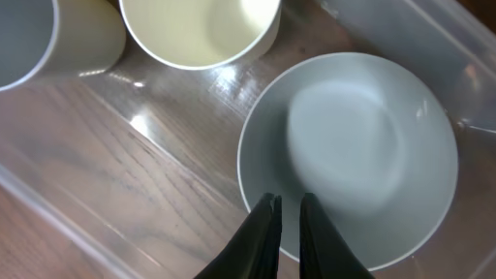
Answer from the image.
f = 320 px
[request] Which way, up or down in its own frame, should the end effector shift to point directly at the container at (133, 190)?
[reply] down
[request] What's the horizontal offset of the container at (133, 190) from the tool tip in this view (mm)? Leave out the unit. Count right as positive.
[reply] -120
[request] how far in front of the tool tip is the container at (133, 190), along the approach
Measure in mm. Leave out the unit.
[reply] 120
